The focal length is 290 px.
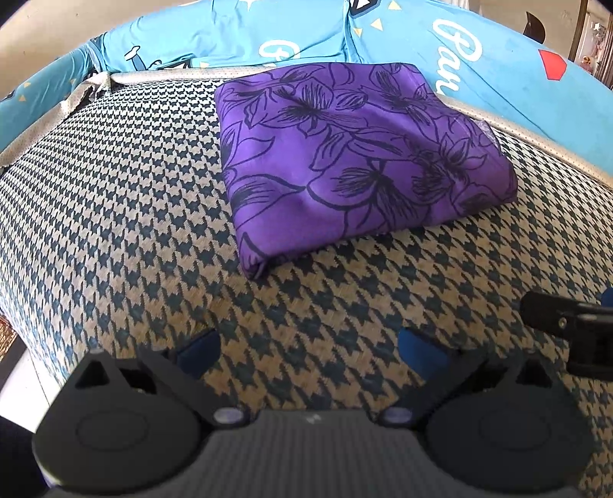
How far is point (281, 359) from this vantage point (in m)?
0.17

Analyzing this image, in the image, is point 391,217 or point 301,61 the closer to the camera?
point 391,217

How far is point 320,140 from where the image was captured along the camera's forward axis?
0.22 m

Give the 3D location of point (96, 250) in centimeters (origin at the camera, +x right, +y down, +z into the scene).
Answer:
(-20.5, -1.3, 21.4)

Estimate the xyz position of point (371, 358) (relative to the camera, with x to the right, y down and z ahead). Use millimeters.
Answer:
(36, 58, 167)

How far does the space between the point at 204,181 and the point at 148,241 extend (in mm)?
85

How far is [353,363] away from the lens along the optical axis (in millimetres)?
165

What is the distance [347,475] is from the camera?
41 mm

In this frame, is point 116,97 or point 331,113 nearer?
point 331,113

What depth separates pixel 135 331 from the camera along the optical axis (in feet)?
0.56

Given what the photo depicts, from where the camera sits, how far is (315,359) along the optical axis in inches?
6.54

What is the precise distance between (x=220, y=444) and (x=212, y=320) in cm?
14.0

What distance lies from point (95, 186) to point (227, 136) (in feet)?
0.65

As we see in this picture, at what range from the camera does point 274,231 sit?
0.614 feet

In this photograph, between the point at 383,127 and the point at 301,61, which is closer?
the point at 383,127

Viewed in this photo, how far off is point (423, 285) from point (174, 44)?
0.65 meters

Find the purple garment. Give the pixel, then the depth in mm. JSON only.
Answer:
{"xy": [356, 153], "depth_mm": 217}

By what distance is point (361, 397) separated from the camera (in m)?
0.15
